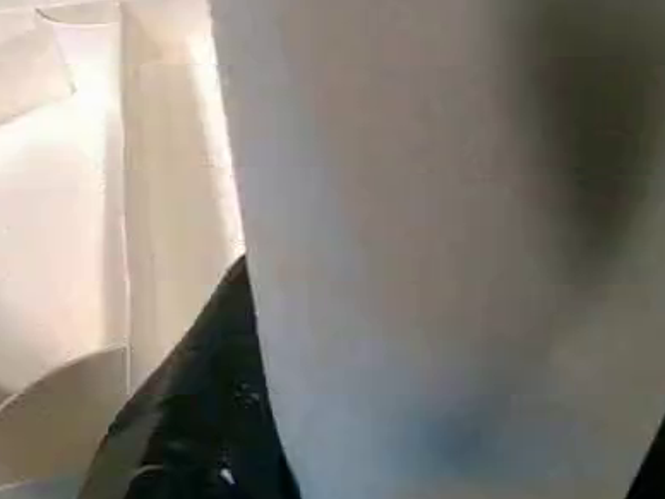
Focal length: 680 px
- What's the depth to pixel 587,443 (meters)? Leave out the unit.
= 0.063
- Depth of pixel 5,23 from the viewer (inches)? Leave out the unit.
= 12.5
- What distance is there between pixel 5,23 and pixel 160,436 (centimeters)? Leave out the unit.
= 30.7
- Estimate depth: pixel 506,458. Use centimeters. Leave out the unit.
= 6.2
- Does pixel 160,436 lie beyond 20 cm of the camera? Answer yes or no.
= no
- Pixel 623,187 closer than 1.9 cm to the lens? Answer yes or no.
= no
